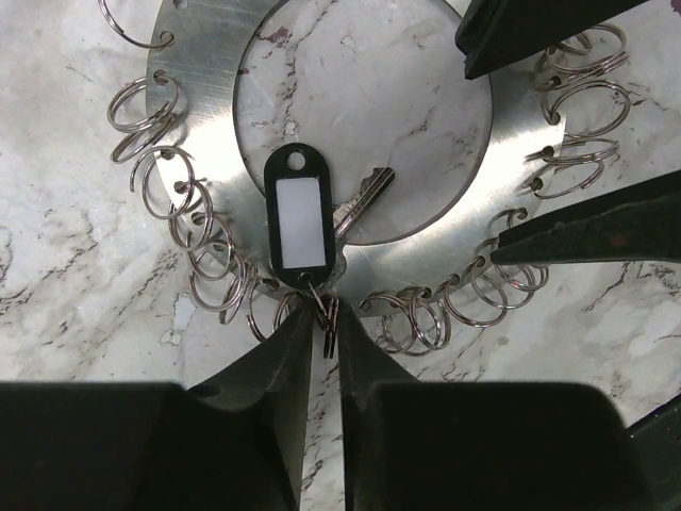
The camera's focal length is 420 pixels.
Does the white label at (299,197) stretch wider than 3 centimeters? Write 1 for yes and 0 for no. 0
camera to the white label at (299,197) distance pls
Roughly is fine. 0.14 meters
